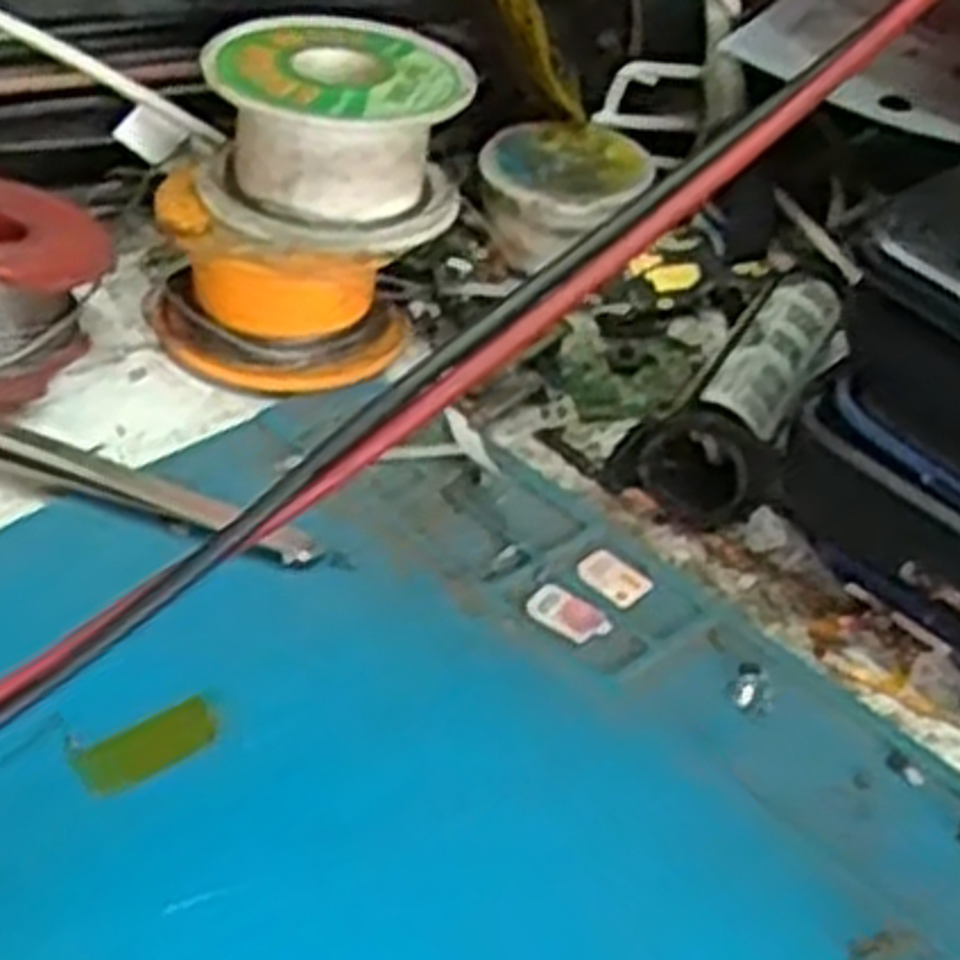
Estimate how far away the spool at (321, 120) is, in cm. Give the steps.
Opposite edges: (202, 76), (477, 76)
True size ~ 5.6 cm
Apparent size = 477 - 202 = 275 px
Focal length ~ 1600 px
Depth = focal length * true size / apparent size = 1600 * 5.6 / 275 = 32.6 cm
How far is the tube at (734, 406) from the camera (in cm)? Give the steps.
Opposite edges: (842, 300), (662, 507)
True size ~ 5.5 cm
Apparent size = sqrt((842 - 662)**2 + (507 - 300)**2) = 274 px
Depth = focal length * true size / apparent size = 1600 * 5.5 / 274 = 32.1 cm
